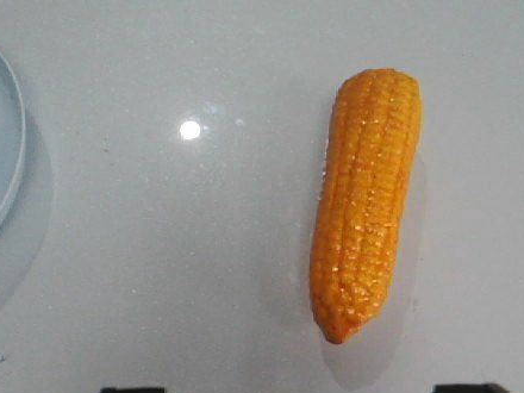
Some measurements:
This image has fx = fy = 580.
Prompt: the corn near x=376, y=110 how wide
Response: About 3.8cm.

